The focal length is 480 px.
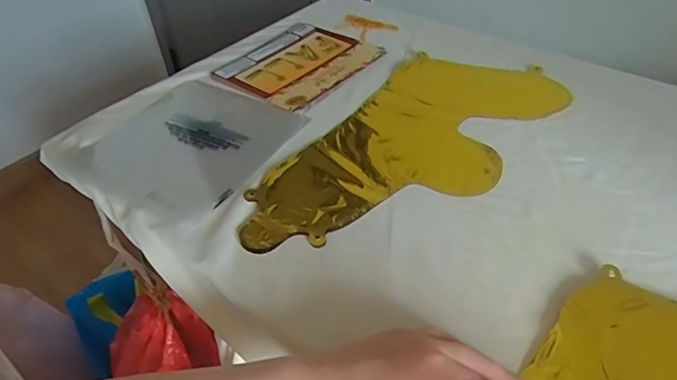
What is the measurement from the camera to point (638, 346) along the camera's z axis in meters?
0.355

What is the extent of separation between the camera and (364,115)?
0.603 m

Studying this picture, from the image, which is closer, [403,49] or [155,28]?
[403,49]

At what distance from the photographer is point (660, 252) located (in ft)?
1.379

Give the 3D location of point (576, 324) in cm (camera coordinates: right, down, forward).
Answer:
(18.3, 10.3, 36.9)

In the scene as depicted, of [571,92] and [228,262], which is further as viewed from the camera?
[571,92]

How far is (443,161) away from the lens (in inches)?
20.52

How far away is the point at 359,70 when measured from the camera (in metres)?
0.667

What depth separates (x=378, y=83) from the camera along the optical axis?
646 mm

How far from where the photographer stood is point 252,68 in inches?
27.27

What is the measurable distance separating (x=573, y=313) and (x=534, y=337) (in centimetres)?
3.7

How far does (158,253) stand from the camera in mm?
459

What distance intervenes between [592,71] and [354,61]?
328mm

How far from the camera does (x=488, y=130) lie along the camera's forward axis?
565mm

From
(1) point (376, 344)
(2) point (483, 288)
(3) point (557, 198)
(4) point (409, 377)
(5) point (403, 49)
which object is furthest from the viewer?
(5) point (403, 49)

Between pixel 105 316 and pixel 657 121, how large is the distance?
1056mm

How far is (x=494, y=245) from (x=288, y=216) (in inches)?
7.65

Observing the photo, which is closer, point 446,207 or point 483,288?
point 483,288

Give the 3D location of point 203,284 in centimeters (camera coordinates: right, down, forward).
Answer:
(-12.0, 8.4, 42.5)

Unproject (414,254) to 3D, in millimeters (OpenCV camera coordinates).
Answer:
(68, 59, 433)

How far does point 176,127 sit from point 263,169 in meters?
0.150

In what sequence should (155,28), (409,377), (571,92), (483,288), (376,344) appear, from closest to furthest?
(409,377) → (376,344) → (483,288) → (571,92) → (155,28)

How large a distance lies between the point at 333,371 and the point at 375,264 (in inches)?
5.32
